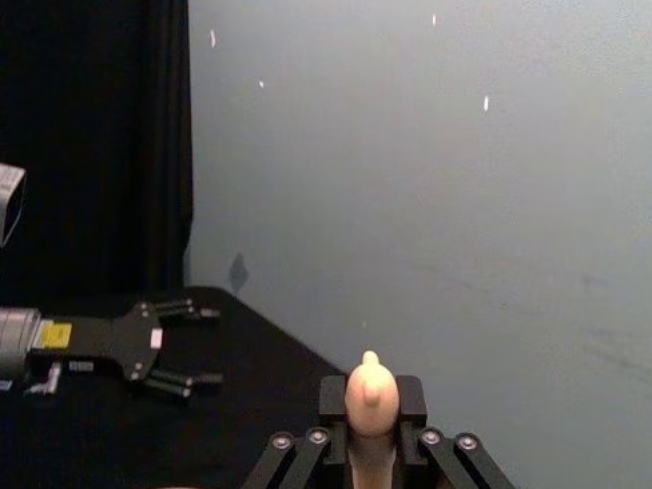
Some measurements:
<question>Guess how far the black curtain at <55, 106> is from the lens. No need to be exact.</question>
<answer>It's 0.96m away.</answer>
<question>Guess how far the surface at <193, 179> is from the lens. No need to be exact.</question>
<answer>It's 1.06m away.</answer>
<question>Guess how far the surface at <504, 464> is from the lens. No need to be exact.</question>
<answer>It's 0.52m away.</answer>
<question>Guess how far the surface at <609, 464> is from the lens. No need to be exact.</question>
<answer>It's 0.43m away.</answer>
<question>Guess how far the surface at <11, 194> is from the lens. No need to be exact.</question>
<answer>It's 0.34m away.</answer>
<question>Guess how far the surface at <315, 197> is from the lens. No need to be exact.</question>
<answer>It's 0.73m away.</answer>
